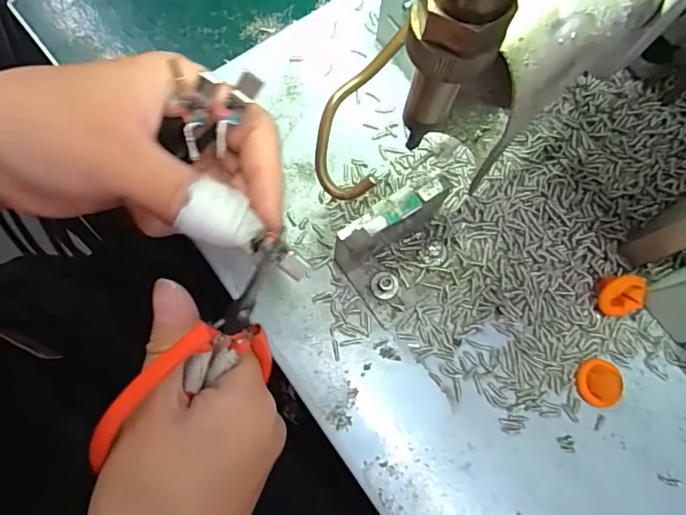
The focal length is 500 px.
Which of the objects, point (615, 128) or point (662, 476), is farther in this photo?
point (615, 128)

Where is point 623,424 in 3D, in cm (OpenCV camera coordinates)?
(12.1, 7.2, 21.9)

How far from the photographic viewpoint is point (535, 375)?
22.1cm

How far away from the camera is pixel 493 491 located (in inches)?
8.23

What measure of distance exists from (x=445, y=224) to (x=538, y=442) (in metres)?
0.103

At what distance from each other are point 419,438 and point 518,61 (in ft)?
0.501

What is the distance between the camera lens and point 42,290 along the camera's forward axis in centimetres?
40.2

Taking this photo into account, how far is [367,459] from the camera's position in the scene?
0.685ft

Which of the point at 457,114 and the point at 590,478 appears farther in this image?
the point at 590,478

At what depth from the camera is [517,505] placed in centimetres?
20.8

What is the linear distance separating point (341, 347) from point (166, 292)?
8.0 centimetres

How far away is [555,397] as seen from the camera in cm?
22.0

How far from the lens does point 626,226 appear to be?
0.781 feet

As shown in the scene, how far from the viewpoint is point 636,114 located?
0.254 meters

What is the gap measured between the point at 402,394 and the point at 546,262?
3.54 inches

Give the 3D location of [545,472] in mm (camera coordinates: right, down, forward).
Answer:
(85, 91, 212)

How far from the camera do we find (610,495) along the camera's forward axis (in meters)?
0.211

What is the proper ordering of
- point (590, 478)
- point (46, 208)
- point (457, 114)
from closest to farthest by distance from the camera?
point (457, 114), point (46, 208), point (590, 478)

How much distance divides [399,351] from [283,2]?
0.204 meters

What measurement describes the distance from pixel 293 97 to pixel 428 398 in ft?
0.519

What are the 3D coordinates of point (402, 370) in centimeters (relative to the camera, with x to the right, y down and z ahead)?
(2.6, 5.0, 22.0)

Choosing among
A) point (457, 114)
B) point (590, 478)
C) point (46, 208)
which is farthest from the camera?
point (590, 478)

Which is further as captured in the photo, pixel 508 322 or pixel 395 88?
pixel 395 88
